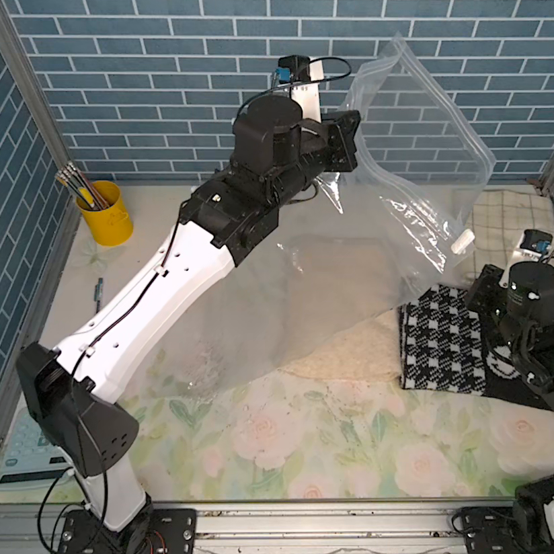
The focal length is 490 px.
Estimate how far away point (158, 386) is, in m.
0.91
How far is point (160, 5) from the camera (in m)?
0.92
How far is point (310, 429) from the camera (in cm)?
85.9
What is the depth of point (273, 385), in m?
0.91
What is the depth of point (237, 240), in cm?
50.4
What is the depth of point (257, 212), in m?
0.51
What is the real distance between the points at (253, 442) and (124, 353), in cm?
48.0
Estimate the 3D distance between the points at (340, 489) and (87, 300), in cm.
61.2
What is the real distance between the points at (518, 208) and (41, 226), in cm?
107.8
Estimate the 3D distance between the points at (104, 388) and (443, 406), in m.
0.65
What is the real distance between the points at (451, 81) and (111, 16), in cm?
69.3
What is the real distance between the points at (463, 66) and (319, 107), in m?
0.57
